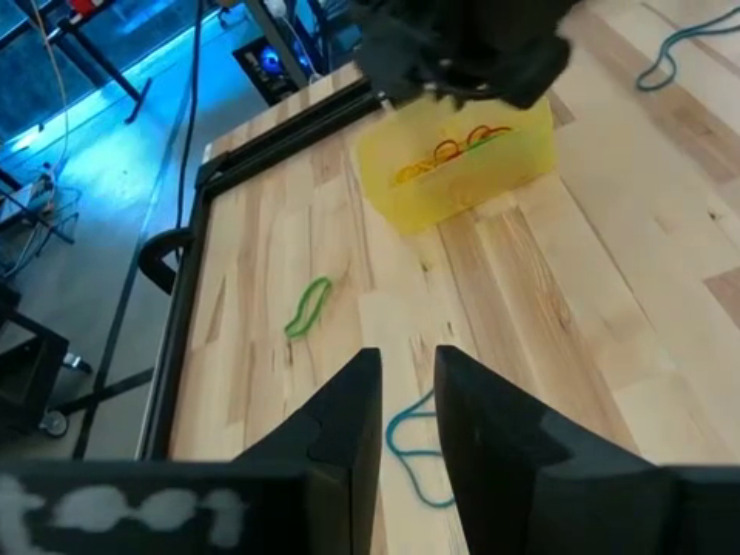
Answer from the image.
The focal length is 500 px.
> Tell me if the point at <443, 247> is nearer to the camera than 74 cm.
yes
> Say which is more distant from the camera: the point at <598, 440> or the shallow translucent yellow plastic bin located at <463, 167>.
shallow translucent yellow plastic bin located at <463, 167>
> I'm checking: the point at <415, 458> further than 72 cm from the camera?
no
> Camera-to-point at <104, 125> range? Report lengths in centimetres.
452.6
> I'd like the distance from the camera to the point at <119, 278>. Report lengths in centimetres.
262.2
